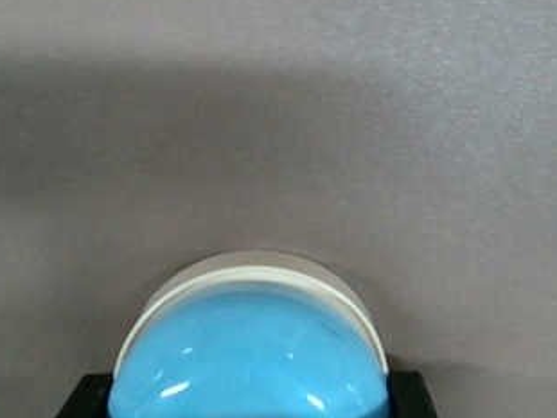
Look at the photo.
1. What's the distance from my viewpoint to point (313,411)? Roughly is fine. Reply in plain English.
Close to 12 cm.
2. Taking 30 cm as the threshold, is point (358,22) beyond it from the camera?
No
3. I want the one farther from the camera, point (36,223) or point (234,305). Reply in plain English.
It would be point (36,223).
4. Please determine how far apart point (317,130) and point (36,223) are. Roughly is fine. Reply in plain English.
Looks like 7 cm.
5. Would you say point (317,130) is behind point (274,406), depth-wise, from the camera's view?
Yes
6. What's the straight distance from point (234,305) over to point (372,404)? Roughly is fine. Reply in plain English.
Straight line: 3 cm.
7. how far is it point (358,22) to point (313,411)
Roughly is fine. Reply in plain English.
Around 8 cm, point to point.
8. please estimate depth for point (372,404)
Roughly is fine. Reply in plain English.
Close to 13 cm.
